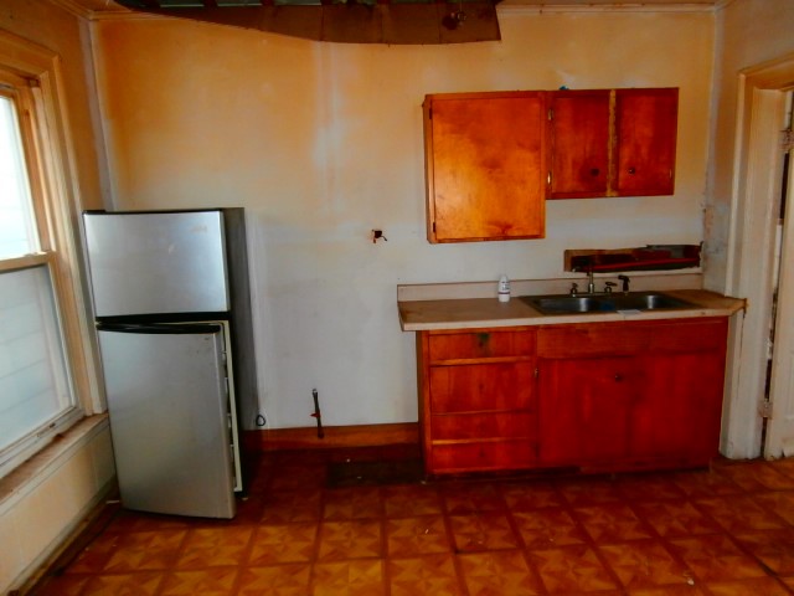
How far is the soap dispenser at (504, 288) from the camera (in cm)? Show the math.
Endpoints: (503, 274), (503, 302)
Real span ≈ 16.5 cm
Span in pixels = 302 - 274 = 28 px
Focal length ≈ 550 px
Depth = focal length * real span / span in pixels = 550 * 16.5 / 28 = 324.1 cm
